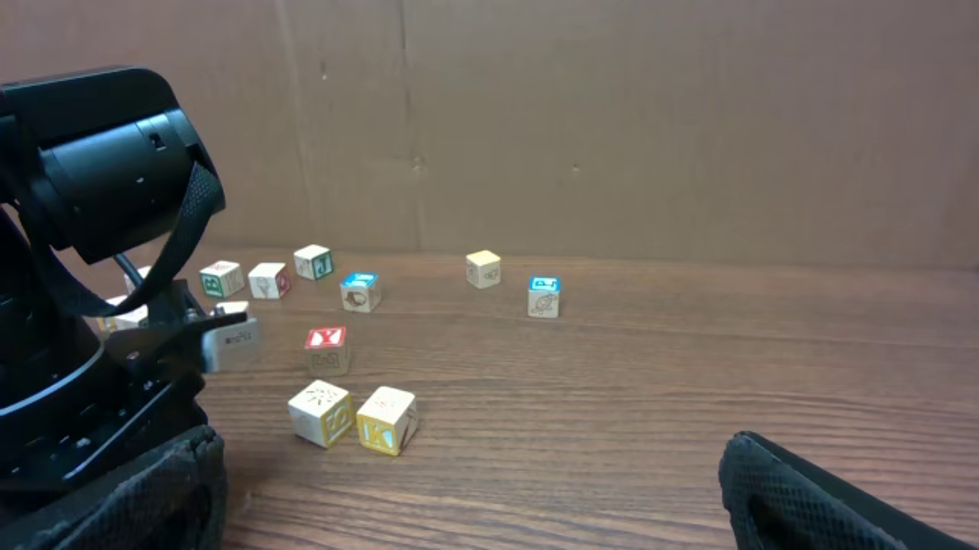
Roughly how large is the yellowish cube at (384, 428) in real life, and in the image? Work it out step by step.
Physical size ~ 4.2 cm
Opposite edges: (378, 451), (396, 389)
Size in pixels = sqrt((396 - 378)**2 + (451 - 389)**2) = 65 px
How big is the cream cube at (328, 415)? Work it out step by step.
Physical size ~ 4.6 cm
Opposite edges: (292, 398), (351, 427)
Size in pixels = sqrt((351 - 292)**2 + (427 - 398)**2) = 66 px
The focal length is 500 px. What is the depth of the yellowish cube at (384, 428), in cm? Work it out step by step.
Distance = focal length * physical size / size in pixels = 500 * 4.2 / 65 = 32.3 cm
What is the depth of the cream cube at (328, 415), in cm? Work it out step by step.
Distance = focal length * physical size / size in pixels = 500 * 4.6 / 66 = 34.8 cm
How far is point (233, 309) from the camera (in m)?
0.491
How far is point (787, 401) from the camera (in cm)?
37.5
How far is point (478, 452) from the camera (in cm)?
33.5
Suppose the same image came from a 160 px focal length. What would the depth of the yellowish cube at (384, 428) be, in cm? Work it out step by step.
Distance = focal length * physical size / size in pixels = 160 * 4.2 / 65 = 10.3 cm
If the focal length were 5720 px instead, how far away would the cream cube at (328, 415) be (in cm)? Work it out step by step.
Distance = focal length * physical size / size in pixels = 5720 * 4.6 / 66 = 398.7 cm
